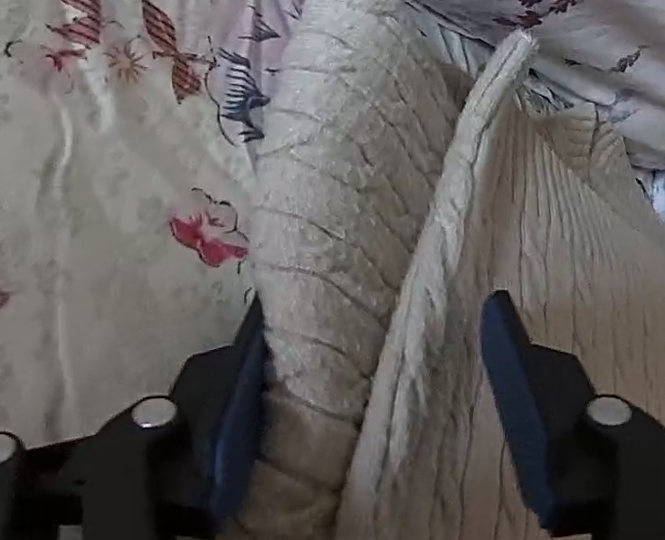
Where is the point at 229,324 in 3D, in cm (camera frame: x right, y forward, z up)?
(-2.3, 12.1, -1.2)

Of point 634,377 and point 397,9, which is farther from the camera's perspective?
point 634,377

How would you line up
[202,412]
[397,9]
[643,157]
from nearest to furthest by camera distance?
[202,412]
[397,9]
[643,157]

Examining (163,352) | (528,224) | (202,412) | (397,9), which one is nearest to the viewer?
(202,412)

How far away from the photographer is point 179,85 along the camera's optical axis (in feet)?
0.407

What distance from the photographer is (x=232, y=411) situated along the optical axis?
0.087 m

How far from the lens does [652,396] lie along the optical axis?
19.2 cm

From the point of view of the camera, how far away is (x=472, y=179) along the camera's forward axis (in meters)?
0.137

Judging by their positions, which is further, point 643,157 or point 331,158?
point 643,157

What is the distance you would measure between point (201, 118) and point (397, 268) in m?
0.058

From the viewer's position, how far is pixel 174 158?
120mm

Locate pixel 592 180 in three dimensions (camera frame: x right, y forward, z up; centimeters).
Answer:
(12.9, 25.1, 4.2)

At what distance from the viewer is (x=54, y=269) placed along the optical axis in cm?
9.9

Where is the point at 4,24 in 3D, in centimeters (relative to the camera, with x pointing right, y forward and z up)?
(-7.3, 9.7, 4.9)

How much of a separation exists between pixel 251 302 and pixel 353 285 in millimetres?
22

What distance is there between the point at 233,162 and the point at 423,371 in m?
0.066

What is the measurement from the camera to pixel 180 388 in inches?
3.62

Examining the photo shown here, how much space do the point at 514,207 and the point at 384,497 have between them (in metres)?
0.103

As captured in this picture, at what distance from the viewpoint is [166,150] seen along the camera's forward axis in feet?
0.391

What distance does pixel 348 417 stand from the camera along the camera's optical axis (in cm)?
10.9

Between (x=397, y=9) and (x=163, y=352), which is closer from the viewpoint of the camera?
(x=163, y=352)

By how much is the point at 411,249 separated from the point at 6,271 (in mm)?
89

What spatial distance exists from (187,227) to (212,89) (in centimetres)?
3.7
